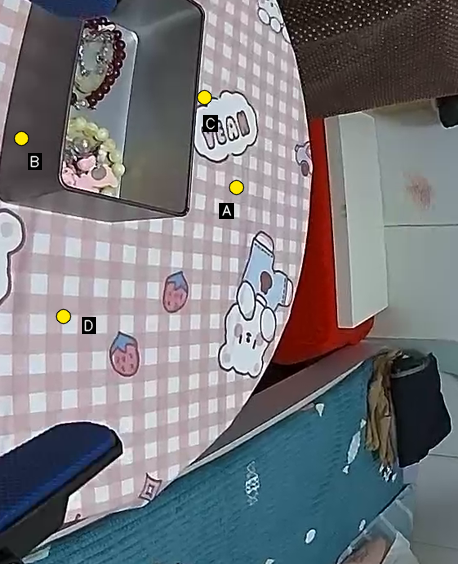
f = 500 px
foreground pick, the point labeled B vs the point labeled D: point labeled B
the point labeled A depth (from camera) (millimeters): 445
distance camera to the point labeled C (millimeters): 406
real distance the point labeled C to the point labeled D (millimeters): 220
